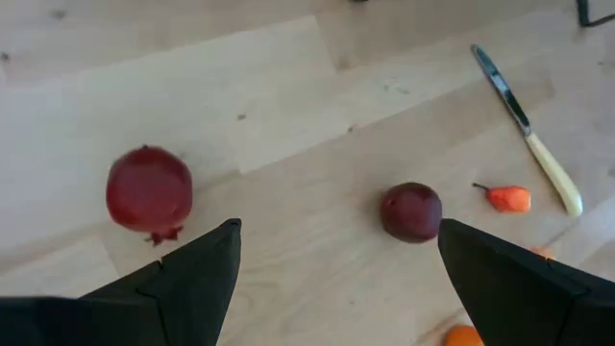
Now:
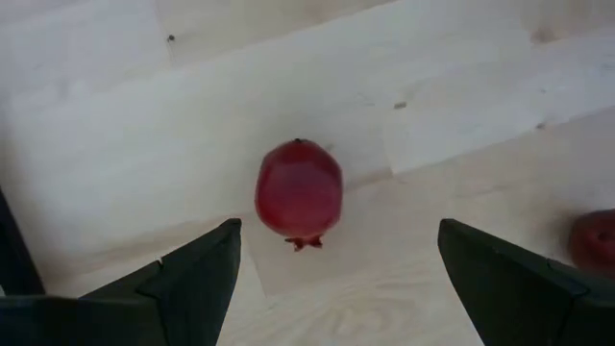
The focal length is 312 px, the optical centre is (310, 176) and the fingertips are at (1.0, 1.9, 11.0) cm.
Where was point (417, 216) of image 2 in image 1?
[265, 206]
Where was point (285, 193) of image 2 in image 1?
[134, 192]
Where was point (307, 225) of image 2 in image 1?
[158, 219]
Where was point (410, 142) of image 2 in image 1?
[253, 146]
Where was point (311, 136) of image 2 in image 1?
[162, 143]
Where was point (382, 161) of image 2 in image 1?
[232, 162]
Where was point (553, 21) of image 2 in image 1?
[349, 54]
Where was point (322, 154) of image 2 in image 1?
[169, 157]
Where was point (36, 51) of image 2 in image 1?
out of view
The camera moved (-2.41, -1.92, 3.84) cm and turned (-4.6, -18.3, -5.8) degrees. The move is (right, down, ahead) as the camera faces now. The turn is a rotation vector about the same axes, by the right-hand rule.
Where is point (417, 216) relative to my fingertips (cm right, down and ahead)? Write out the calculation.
Match in image 1: (265, 206)
Lens distortion: small
With the camera's turn undone = (265, 206) rotated by (4.6, 18.3, 5.8) degrees = (364, 181)
Disparity in x = 364 - 417 = -53 px
Pixels from centre = 364 - 310 = 54 px
Depth = (focal length * move right - pixels from centre * move ahead) / disparity = (312 * (-2.41) - 54 * 3.84) / (-53) = (-751.92 - 207.36) / (-53) = -959.28 / (-53) = 18.1 cm
Right of the camera = (x - centre x) * depth / focal length = (417 - 310) * 18.1 / 312 = 6.2 cm
Down from the camera = (y - centre y) * depth / focal length = (216 - 176) * 18.1 / 312 = 2.3 cm
Offset = (right, down, depth) - fingertips = (6.2, 2.3, 18.1) - (1.0, 1.9, 11.0) = (5.2, 0.4, 7.1) cm
If I closed now, would that point be between the fingertips? no
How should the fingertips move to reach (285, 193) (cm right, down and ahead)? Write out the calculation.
Match in image 1: (134, 192)
Lens distortion: small
With the camera's turn undone = (134, 192) rotated by (4.6, 18.3, 5.8) degrees = (249, 155)
Disparity in y = 155 - 193 = -38 px
Pixels from centre = 155 - 176 = -21 px
Depth = (focal length * move down - pixels from centre * move ahead) / disparity = (312 * (-1.92) - (-21) * 3.84) / (-38) = (-599.04 - (-80.64)) / (-38) = -518.4 / (-38) = 13.6 cm
Right of the camera = (x - centre x) * depth / focal length = (285 - 310) * 13.6 / 312 = -1.1 cm
Down from the camera = (y - centre y) * depth / focal length = (193 - 176) * 13.6 / 312 = 0.7 cm
Offset = (right, down, depth) - fingertips = (-1.1, 0.7, 13.6) - (1.0, 1.9, 11.0) = (-2.1, -1.2, 2.6) cm
If I closed now, would that point be between the fingertips? no
